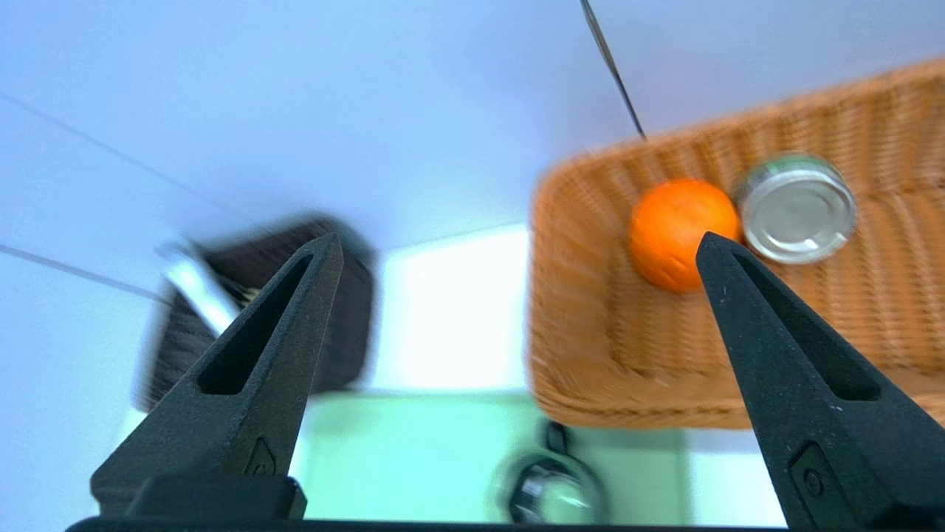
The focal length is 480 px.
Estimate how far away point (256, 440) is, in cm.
7.3
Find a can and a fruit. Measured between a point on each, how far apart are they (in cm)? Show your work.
Can: at (795, 202), depth: about 29.4 cm
Fruit: at (684, 207), depth: about 30.7 cm
Difference across the image: about 6.4 cm
Depth difference = 30.7 - 29.4 = 1.3 cm
Total distance = sqrt(difference across the image^2 + depth difference^2) = sqrt(6.4^2 + 1.3^2) = 6.5 cm
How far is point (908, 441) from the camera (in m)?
0.065
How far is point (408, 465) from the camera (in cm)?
40.9
